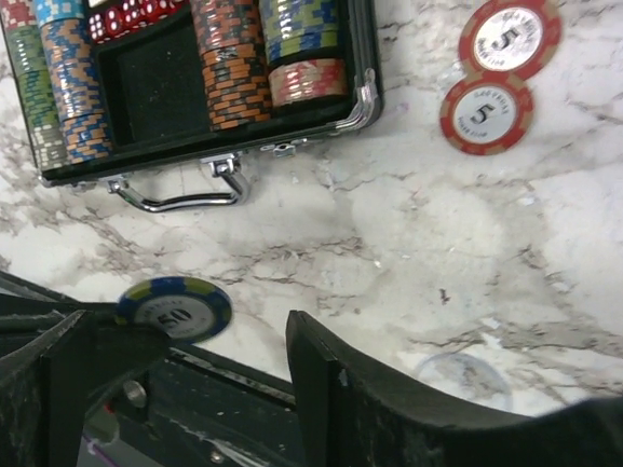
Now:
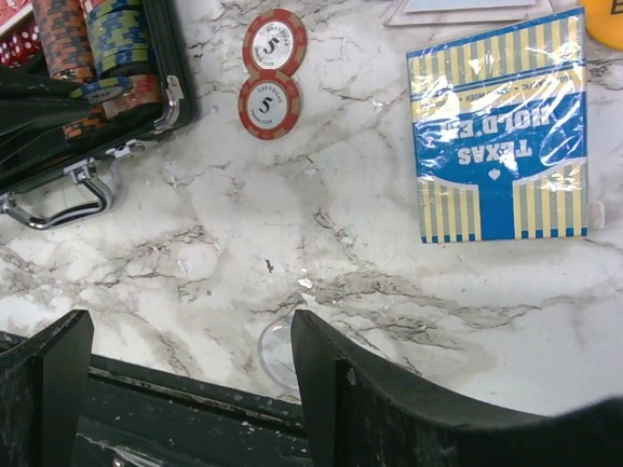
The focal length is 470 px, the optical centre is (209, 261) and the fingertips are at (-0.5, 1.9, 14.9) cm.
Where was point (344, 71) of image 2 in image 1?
[611, 84]
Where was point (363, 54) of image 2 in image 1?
out of view
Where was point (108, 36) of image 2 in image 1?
[294, 12]
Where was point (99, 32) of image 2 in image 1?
[281, 6]
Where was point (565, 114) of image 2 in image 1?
out of view
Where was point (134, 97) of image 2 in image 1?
[317, 86]
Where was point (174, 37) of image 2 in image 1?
[370, 16]
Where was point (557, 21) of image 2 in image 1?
out of view
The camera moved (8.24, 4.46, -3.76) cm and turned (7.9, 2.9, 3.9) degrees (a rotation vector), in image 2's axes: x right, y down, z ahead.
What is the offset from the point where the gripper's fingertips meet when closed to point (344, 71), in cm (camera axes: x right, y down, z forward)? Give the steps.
Match in image 1: (611, 84)
Lens distortion: small
Corrected for the turn = (611, 84) rotated by (-7.9, -2.9, -3.9) degrees = (546, 136)
Parallax in x = 546 − 344 = 202 px
Pixels from centre = 546 − 209 = 337 px
Depth = (focal length × move right − pixels from centre × move ahead) ÷ parallax = (470 × 8.24 − 337 × (-3.76)) ÷ 202 = (3872.8 − (-1267.12)) ÷ 202 = 5139.92 ÷ 202 = 25.4 cm
Right of the camera = (x − centre x) × depth ÷ focal length = (344 − 209) × 25.4 ÷ 470 = 7.3 cm
Down from the camera = (y − centre y) × depth ÷ focal length = (71 − 261) × 25.4 ÷ 470 = -10.3 cm
From the fingertips = (right, down, depth) − fingertips = (7.3, -10.3, 25.4) − (-0.5, 1.9, 14.9) = (7.8, -12.2, 10.5) cm
Is that point where the fingertips would close? no
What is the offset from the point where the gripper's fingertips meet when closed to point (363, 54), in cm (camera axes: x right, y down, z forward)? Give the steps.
Match in image 1: out of view, so can't triangulate
Estimated depth ≈ 24.5 cm
Right of the camera = (x − centre x) × depth ÷ focal length = (363 − 209) × 24.5 ÷ 470 = 8.0 cm
Down from the camera = (y − centre y) × depth ÷ focal length = (54 − 261) × 24.5 ÷ 470 = -10.8 cm
From the fingertips = (right, down, depth) − fingertips = (8.0, -10.8, 24.5) − (-0.5, 1.9, 14.9) = (8.5, -12.7, 9.6) cm
Is that point where the fingertips would close? no
